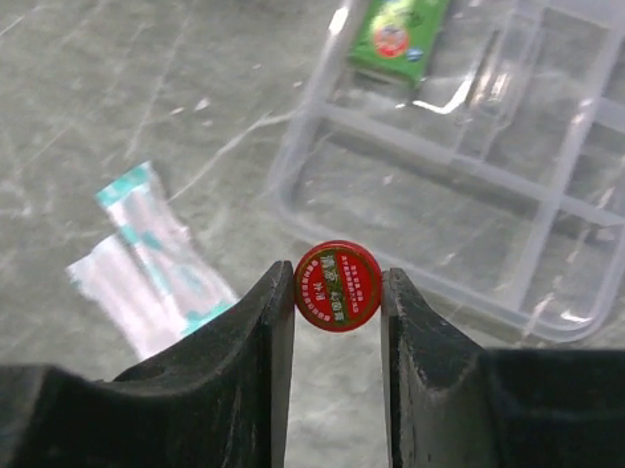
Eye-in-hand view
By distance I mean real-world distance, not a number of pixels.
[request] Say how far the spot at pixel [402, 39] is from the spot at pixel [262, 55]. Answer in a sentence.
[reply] I get 0.074m.
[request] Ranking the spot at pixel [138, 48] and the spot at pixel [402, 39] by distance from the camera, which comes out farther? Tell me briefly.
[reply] Looks like the spot at pixel [138, 48].
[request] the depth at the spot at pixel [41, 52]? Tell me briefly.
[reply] Roughly 0.282m.
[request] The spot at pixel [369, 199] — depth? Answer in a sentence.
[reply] The camera is 0.250m from the spot at pixel [369, 199].
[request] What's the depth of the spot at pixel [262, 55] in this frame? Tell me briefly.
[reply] Depth: 0.261m.
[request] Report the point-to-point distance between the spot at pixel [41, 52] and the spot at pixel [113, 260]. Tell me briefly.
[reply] roughly 0.118m
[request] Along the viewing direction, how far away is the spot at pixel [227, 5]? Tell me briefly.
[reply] Roughly 0.265m.
